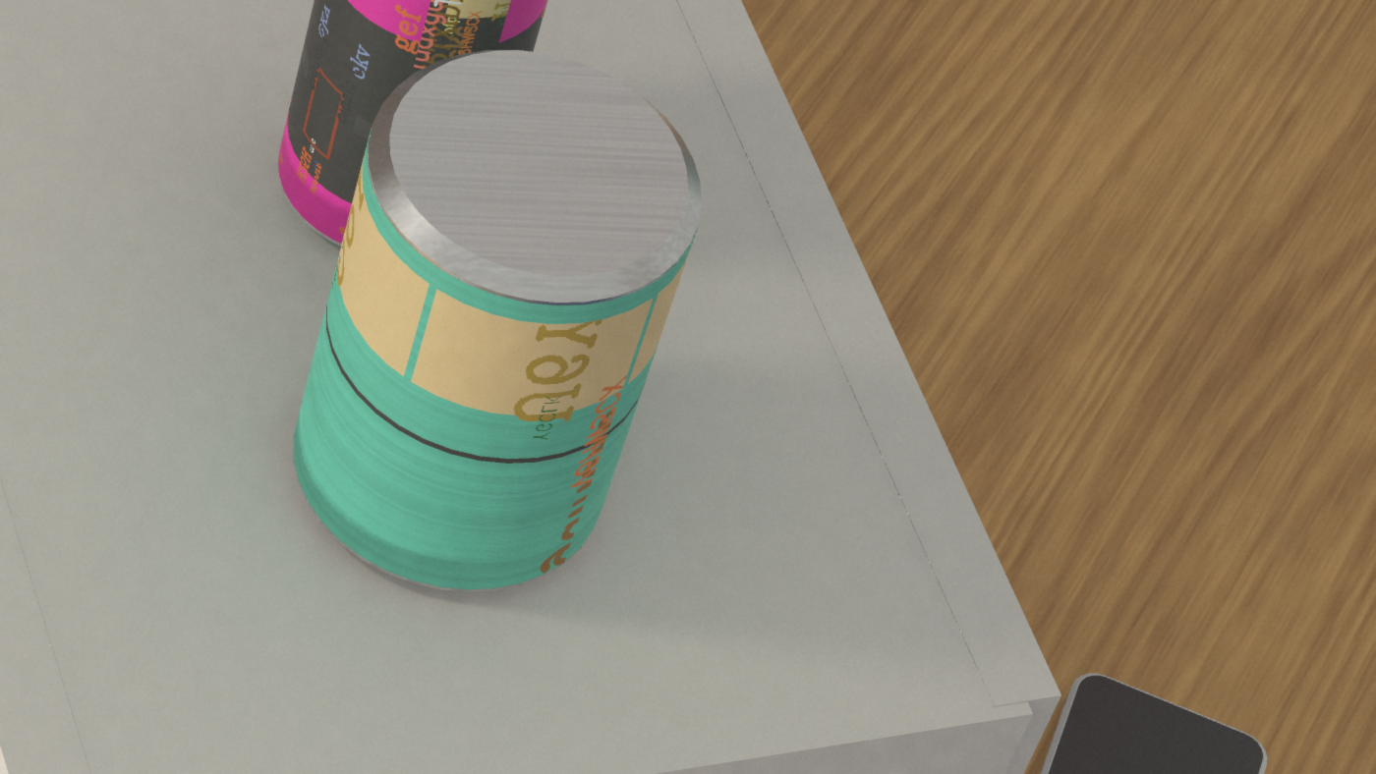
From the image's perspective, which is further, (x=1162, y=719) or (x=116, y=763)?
(x=1162, y=719)

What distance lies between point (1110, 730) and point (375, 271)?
1.899 ft

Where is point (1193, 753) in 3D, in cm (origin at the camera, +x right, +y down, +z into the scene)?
(16.8, 12.2, 150.2)

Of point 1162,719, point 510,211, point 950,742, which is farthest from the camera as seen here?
point 1162,719

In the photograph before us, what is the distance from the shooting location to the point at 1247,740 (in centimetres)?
151.1

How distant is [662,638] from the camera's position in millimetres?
1045

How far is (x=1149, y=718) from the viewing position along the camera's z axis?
4.944 feet

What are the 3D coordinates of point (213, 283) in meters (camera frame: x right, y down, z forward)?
(-0.114, -0.025, 1.084)

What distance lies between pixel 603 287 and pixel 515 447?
52 mm

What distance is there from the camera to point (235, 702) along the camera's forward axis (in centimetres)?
100.6

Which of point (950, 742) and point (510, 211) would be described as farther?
point (950, 742)

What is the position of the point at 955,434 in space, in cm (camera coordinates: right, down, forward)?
(9.4, 1.7, 158.1)

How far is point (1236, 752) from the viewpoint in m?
1.506

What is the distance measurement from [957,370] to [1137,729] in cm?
16.3

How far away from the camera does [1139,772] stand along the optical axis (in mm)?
1491

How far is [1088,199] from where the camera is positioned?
1.671 metres

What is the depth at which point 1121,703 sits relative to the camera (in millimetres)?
1508

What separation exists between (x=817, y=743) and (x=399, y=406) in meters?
0.128

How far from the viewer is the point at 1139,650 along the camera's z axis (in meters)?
1.536

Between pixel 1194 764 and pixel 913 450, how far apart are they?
0.430 meters

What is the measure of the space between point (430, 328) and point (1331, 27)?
857 mm

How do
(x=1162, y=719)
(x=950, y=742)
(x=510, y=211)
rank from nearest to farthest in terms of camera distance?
(x=510, y=211), (x=950, y=742), (x=1162, y=719)

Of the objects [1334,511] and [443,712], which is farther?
[1334,511]
